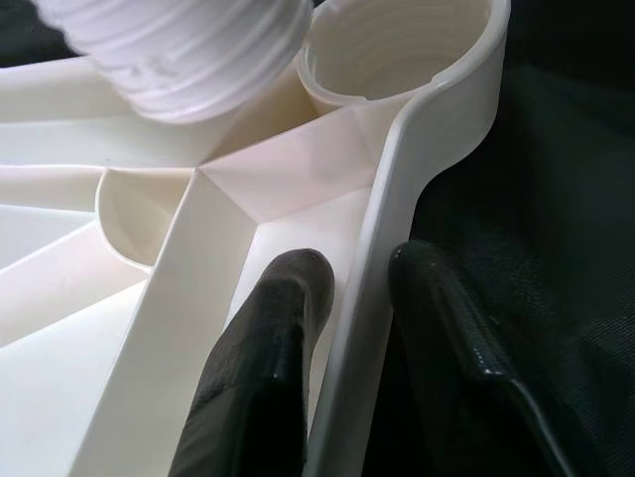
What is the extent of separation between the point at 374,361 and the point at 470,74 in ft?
0.238

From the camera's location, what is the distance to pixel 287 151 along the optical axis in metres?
0.131

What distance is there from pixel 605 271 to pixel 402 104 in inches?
2.45

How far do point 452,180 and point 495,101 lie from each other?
3.7cm

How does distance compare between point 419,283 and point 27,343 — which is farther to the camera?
point 27,343

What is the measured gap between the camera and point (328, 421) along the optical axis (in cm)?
7.3

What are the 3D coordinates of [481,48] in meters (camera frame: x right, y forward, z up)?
(0.039, 0.099, 0.048)

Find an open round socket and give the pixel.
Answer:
(396,50)

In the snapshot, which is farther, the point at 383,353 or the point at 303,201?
the point at 303,201

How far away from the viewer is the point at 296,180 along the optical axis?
5.52 inches

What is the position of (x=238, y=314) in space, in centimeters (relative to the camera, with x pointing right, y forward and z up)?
(-1.5, 7.1, -1.3)

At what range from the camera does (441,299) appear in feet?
0.227

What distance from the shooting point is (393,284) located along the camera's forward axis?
0.278 ft

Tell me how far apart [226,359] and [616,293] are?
87 millimetres

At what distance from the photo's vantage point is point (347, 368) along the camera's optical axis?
0.266 feet

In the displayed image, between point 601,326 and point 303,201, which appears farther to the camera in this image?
point 303,201

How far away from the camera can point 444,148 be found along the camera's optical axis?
12.1cm

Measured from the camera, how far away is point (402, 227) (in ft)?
0.331
